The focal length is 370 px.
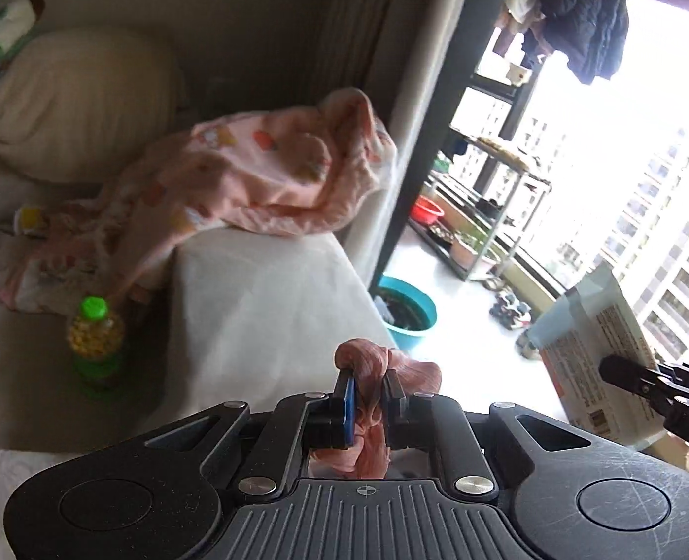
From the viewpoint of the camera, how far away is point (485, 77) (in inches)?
94.51

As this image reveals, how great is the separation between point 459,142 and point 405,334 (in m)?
1.532

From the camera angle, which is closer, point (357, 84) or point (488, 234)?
point (357, 84)

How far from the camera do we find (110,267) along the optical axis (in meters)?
0.451

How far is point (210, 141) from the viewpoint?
0.471m

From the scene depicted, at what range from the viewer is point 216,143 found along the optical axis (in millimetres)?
472

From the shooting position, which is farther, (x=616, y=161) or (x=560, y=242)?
(x=560, y=242)

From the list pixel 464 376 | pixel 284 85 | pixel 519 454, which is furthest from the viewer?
pixel 464 376

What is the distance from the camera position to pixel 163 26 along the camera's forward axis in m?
0.667

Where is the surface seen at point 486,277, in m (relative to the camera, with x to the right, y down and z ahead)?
(0.877, -0.020, 2.175)

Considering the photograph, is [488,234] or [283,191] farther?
[488,234]

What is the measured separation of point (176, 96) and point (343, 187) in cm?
46.3

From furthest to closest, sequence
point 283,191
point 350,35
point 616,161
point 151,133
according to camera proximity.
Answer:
1. point 616,161
2. point 151,133
3. point 350,35
4. point 283,191

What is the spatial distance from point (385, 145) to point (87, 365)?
1.697ft

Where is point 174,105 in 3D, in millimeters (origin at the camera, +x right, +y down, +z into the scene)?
(-355, -361, 645)

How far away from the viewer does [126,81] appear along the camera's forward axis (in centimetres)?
56.1

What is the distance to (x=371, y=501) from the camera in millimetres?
56

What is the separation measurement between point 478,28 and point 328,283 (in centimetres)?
67.7

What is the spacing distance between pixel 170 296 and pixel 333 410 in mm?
426

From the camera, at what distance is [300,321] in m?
0.381

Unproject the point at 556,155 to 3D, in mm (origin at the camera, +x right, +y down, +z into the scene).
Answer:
(1396, -847, 2065)

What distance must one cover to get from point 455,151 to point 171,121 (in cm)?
199.5

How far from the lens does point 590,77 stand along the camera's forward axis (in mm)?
1289
